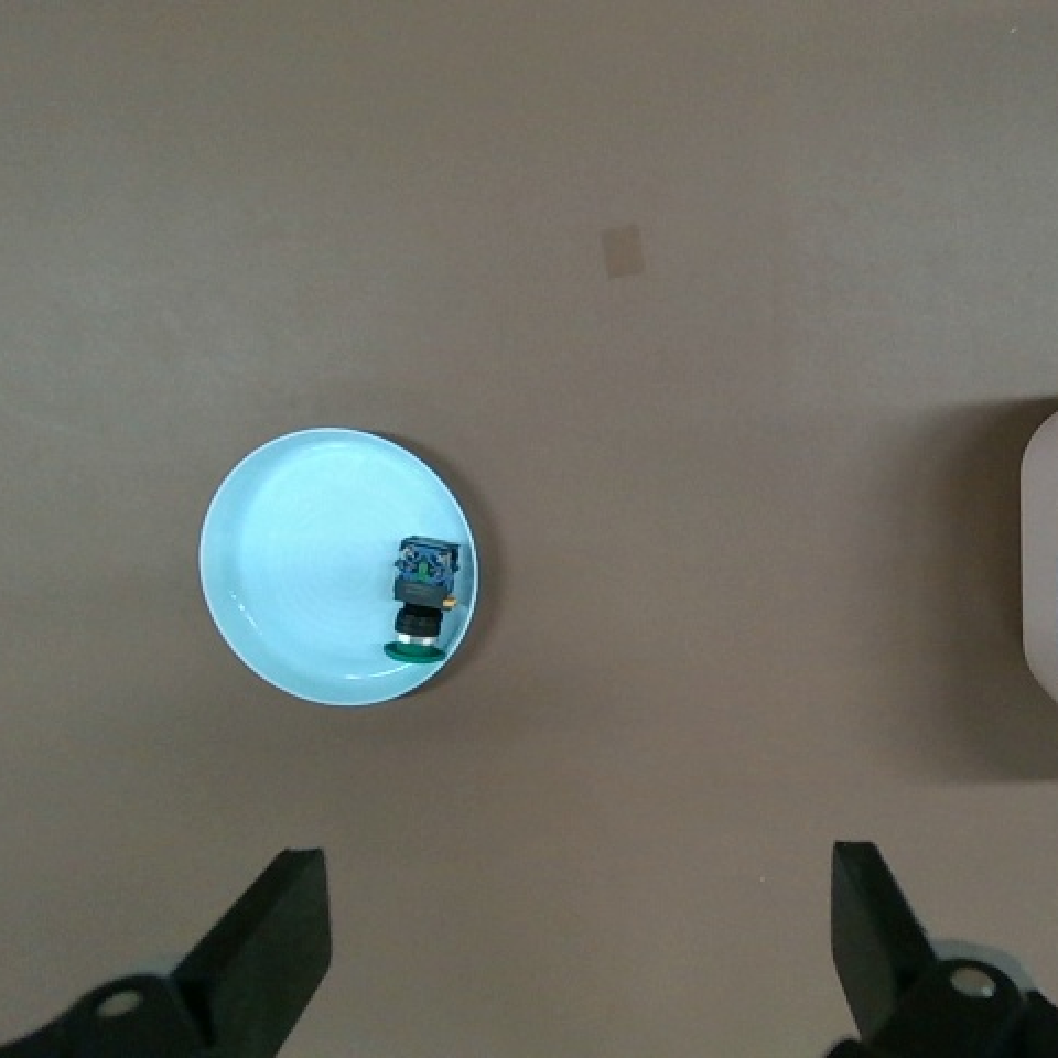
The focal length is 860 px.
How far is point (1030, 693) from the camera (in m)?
0.569
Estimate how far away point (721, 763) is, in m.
0.588
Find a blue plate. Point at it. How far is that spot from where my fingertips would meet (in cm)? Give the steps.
Where the fingertips would meet: at (585, 861), depth ≈ 16.4 cm
Blue plate: at (307, 523), depth ≈ 57.4 cm
Forward = object depth - fingertip depth = 57.4 - 16.4 = 41.0 cm
Right of the fingertips ≈ -21.3 cm
Down from the fingertips ≈ -7.2 cm
Distance = sqrt(forward^2 + right^2 + down^2) = sqrt(41.0^2 + (-21.3)^2 + (-7.2)^2) = 46.8 cm
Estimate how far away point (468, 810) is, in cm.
60.3
